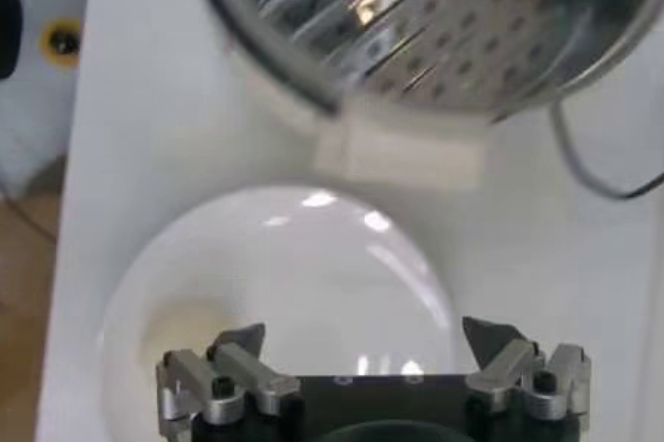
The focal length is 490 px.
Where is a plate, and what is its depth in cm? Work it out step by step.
Pixel: (286, 257)
Edges: (103, 377), (419, 251)
Size in pixels = √((419 - 103)² + (377 - 251)²) = 340 px
Real size ≈ 28.9 cm
Distance from the camera = focal length · real size / size in pixels = 490 · 28.9 / 340 = 41.6 cm
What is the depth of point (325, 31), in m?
0.30
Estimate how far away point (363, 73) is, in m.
0.31
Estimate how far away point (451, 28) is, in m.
0.32
